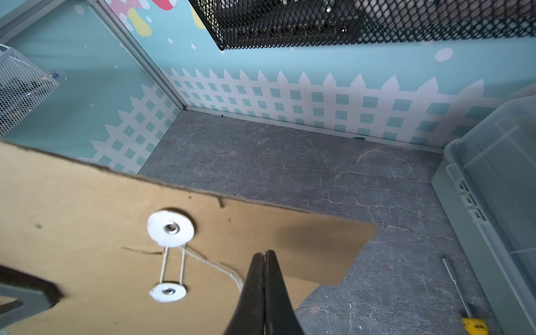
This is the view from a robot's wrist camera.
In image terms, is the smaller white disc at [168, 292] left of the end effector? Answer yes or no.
Yes.
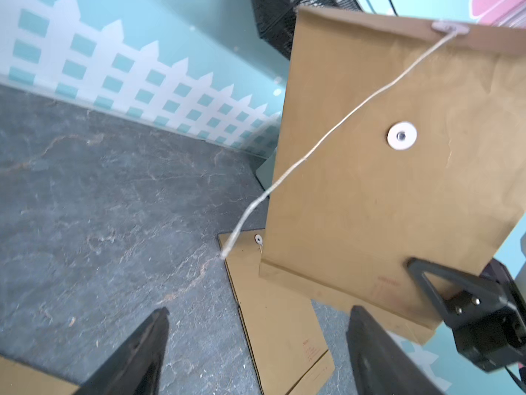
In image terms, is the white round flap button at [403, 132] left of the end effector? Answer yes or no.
No.
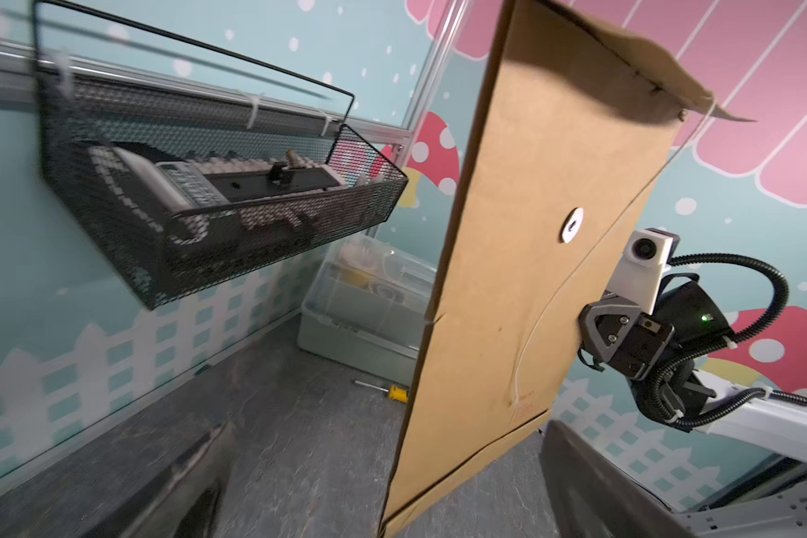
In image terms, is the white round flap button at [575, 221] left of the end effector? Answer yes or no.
No.
